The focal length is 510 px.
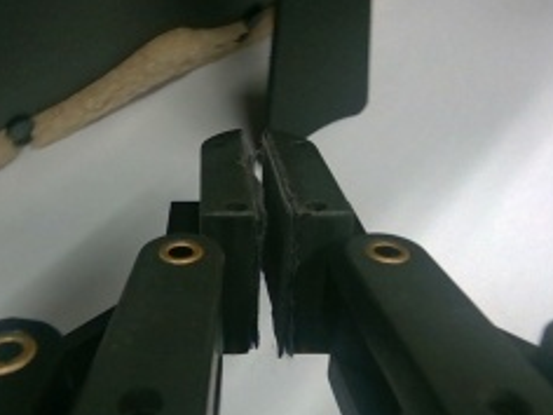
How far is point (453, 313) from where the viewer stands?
0.222 feet

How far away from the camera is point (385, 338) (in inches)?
2.61

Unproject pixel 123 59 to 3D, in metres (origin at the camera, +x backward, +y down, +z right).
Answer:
(-0.152, -0.046, -0.048)

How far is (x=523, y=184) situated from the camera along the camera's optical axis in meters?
0.202

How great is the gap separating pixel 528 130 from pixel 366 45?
8.4 centimetres

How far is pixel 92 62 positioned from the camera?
0.464 feet

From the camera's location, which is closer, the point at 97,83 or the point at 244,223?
the point at 244,223

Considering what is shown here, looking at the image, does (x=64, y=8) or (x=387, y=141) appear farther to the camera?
(x=387, y=141)

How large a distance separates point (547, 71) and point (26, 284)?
0.229 m

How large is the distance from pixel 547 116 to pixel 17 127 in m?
0.205

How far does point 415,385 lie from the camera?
0.059 m

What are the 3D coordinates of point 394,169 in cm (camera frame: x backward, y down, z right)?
(-18.9, -1.4, 4.2)

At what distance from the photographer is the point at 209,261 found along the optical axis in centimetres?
7.6

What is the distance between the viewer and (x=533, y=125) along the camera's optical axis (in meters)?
0.218

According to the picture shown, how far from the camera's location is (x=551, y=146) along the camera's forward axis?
0.705ft

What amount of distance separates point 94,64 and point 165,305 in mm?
102

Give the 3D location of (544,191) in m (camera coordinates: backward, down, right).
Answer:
(-0.203, -0.006, 0.100)

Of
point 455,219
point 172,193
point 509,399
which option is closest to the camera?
point 509,399

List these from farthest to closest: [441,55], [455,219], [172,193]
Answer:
1. [441,55]
2. [455,219]
3. [172,193]

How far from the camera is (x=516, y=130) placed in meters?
0.214

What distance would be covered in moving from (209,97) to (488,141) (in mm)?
110

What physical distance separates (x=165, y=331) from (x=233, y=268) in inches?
1.01

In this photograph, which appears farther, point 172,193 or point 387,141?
point 387,141
